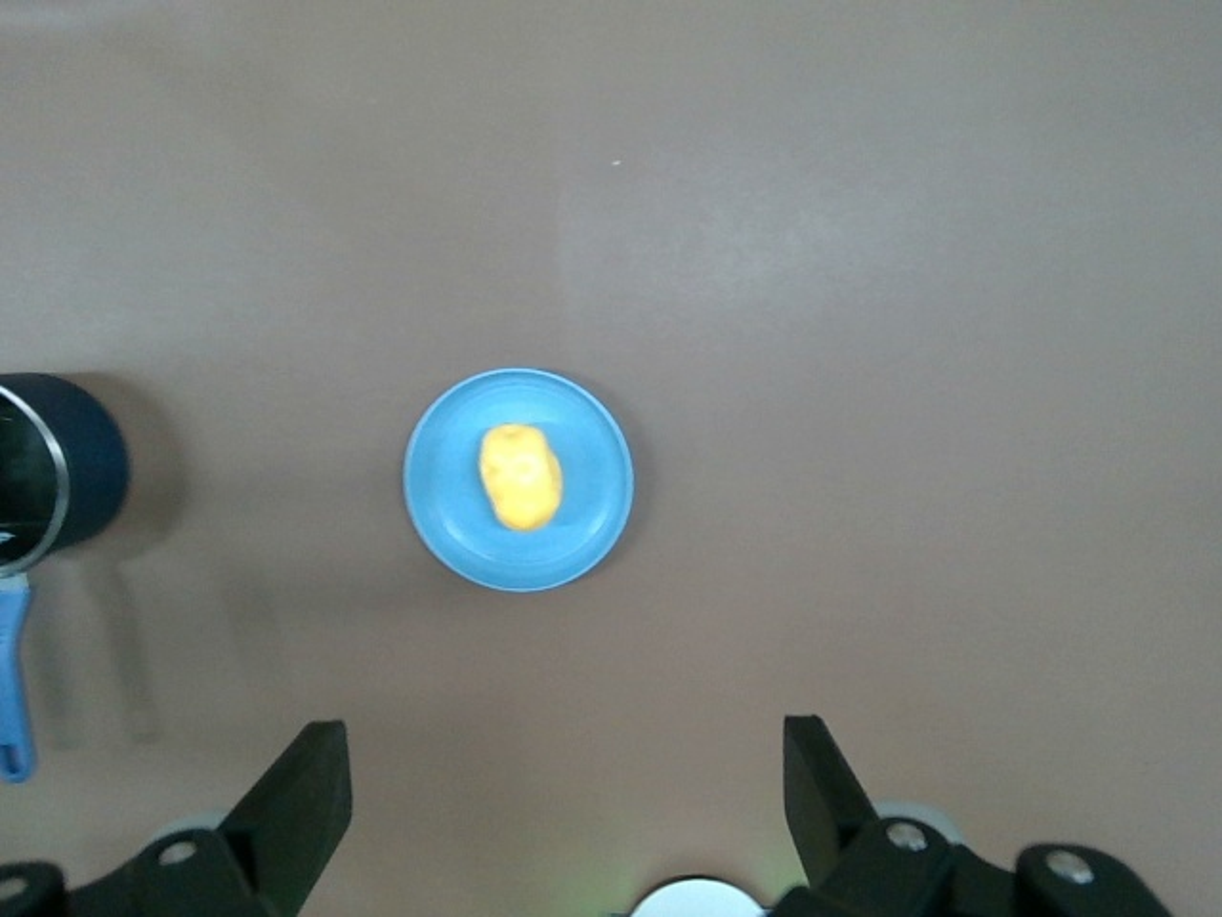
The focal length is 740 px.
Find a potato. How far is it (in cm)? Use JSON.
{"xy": [516, 476], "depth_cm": 59.2}
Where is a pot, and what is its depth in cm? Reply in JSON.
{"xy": [58, 476], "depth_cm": 57.7}
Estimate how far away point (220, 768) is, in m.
0.714
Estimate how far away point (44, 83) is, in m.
0.612
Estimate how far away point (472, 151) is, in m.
0.613
